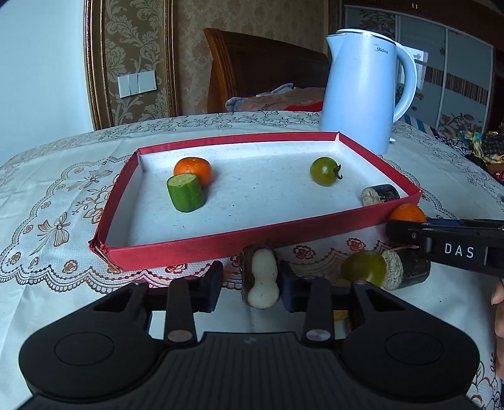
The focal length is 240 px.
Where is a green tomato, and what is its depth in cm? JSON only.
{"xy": [324, 170], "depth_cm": 26.3}
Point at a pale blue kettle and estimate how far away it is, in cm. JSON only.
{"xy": [362, 91], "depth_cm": 34.5}
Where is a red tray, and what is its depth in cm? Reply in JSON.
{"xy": [189, 249], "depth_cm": 16.5}
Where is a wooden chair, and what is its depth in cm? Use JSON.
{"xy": [252, 63], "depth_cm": 121.2}
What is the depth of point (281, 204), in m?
0.248
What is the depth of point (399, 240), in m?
0.167
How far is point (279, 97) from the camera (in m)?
1.205
